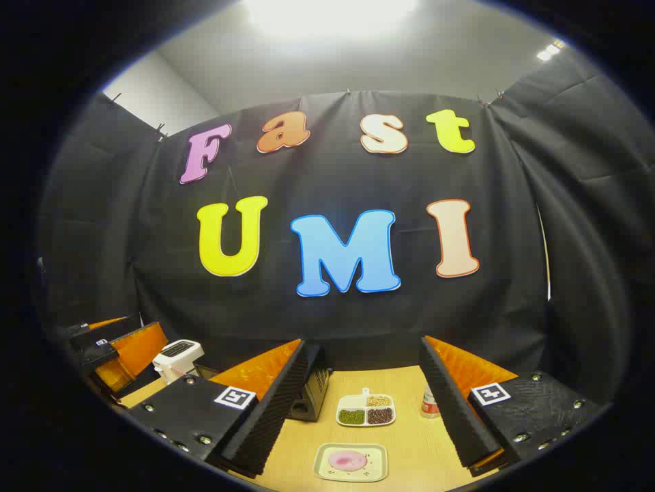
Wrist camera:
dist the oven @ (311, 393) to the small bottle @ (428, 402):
281 mm
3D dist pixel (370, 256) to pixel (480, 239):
414 mm
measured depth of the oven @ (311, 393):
415 mm
